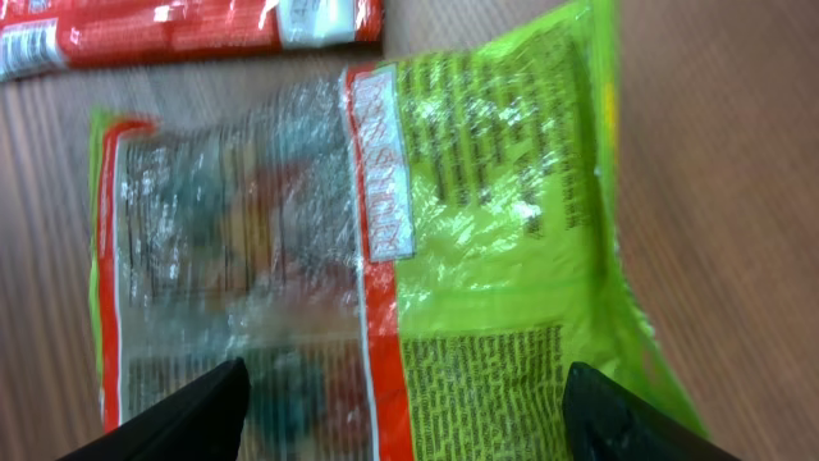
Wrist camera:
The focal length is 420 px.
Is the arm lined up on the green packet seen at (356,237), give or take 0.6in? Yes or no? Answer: No.
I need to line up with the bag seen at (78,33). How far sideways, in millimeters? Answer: Close to 114mm left.
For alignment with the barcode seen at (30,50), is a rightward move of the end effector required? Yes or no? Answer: No.
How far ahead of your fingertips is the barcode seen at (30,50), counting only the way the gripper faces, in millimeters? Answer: Roughly 87mm.
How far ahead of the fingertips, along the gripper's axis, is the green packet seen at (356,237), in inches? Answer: The green packet seen at (356,237): 1.0in.
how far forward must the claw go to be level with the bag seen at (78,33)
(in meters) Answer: 0.085m or so.
